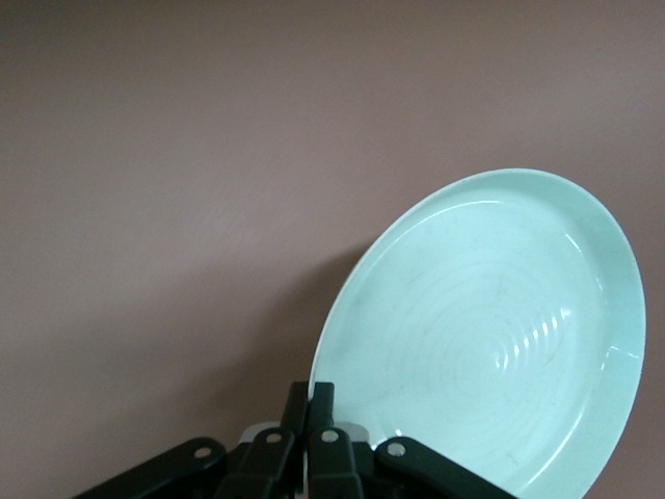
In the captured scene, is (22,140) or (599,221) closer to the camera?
(599,221)

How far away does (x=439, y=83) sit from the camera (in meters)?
0.301

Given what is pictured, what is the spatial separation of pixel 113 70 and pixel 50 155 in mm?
63

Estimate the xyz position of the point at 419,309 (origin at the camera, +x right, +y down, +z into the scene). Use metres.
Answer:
(0.037, 0.024, 0.178)

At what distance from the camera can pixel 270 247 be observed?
263mm

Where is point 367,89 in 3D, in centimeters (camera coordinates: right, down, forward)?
(2.2, -11.7, 28.5)

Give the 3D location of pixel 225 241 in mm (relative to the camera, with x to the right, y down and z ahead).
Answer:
(-70, -8, 256)

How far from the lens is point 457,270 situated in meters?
0.181

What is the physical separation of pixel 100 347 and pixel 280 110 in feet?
0.604

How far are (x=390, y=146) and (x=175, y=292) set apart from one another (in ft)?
0.577

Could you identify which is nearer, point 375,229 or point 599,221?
point 599,221

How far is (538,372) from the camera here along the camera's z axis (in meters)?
0.207

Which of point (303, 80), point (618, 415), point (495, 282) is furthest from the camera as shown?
point (303, 80)

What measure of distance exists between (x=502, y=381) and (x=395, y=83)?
8.34 inches

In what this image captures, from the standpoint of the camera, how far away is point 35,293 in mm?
227

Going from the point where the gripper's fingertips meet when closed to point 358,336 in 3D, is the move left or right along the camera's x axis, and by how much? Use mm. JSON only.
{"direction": "right", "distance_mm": 20}

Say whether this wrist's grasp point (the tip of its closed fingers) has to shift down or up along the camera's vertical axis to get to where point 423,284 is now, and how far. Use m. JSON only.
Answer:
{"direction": "up", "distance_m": 0.049}

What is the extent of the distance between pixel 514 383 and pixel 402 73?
221 mm

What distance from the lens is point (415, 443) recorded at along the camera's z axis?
0.368ft

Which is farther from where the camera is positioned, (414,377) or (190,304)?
(190,304)

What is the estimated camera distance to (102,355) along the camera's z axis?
23.5cm

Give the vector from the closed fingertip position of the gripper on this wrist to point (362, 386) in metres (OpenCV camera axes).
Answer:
(0.022, -0.005, 0.009)

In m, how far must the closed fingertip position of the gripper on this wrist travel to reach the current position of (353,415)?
0.021

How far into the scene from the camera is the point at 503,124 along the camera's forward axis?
315 mm

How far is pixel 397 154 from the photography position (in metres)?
0.290

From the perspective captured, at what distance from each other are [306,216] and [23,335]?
0.580ft

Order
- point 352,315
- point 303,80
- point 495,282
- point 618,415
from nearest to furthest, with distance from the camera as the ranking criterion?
point 352,315
point 495,282
point 618,415
point 303,80
